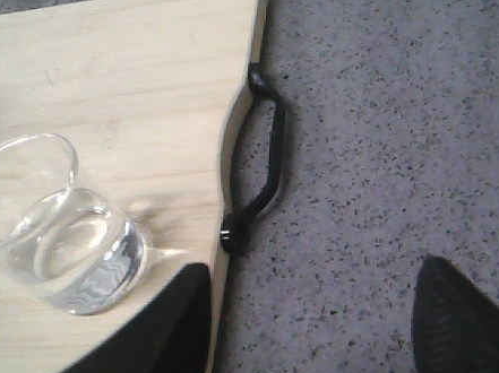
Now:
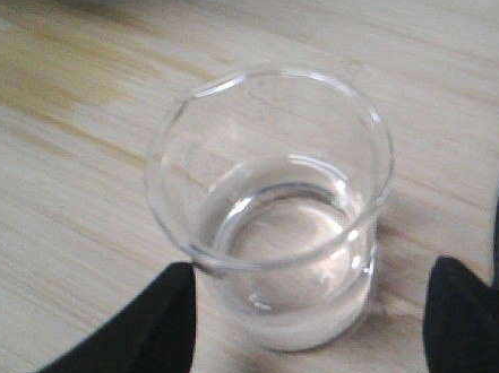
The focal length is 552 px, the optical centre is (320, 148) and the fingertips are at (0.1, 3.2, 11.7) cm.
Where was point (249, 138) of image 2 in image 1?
[17, 199]
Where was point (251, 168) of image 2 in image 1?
[29, 217]
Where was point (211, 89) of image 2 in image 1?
out of view
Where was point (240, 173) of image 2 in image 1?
[23, 223]
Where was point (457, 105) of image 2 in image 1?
[184, 119]
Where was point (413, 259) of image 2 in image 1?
[174, 219]
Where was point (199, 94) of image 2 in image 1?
out of view
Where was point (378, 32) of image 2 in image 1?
[125, 97]
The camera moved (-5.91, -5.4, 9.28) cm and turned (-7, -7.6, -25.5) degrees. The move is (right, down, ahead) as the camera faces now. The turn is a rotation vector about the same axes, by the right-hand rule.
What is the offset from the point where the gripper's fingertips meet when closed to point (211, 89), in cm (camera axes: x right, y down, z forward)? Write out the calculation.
Same point in image 1: out of view, so can't triangulate
Depth by eye ≈ 12.5 cm
Right of the camera = (x - centre x) * depth / focal length = (211 - 320) * 12.5 / 552 = -2.5 cm
Down from the camera = (y - centre y) * depth / focal length = (89 - 148) * 12.5 / 552 = -1.3 cm
From the fingertips = (right, down, depth) - fingertips = (-2.5, -1.3, 12.5) - (0.1, 3.2, 11.7) = (-2.6, -4.5, 0.8) cm
Between the fingers? no
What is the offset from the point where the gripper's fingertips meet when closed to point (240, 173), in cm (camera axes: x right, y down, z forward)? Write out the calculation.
Same point in image 1: (23, 223)
Lens distortion: small
Corrected for the turn = (23, 223) rotated by (7, 7.6, 25.5) degrees = (120, 43)
Disparity in y = 43 - 173 = -130 px
Pixels from centre = 43 - 148 = -105 px
Depth = (focal length * move down - pixels from centre * move ahead) / disparity = (552 * (-5.4) - (-105) * 9.28) / (-130) = (-2980.8 - (-974.4)) / (-130) = -2006.4 / (-130) = 15.4 cm
Right of the camera = (x - centre x) * depth / focal length = (240 - 320) * 15.4 / 552 = -2.2 cm
Down from the camera = (y - centre y) * depth / focal length = (173 - 148) * 15.4 / 552 = 0.7 cm
From the fingertips = (right, down, depth) - fingertips = (-2.2, 0.7, 15.4) - (0.1, 3.2, 11.7) = (-2.3, -2.5, 3.7) cm
Between the fingers? no
